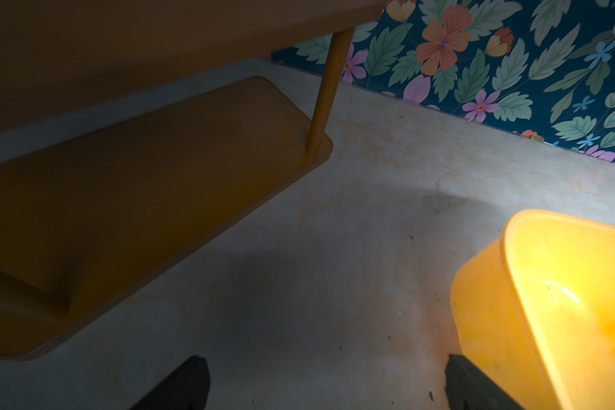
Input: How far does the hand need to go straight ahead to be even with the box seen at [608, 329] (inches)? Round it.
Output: ~4 inches
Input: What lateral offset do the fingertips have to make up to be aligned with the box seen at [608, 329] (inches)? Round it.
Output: 10 inches right
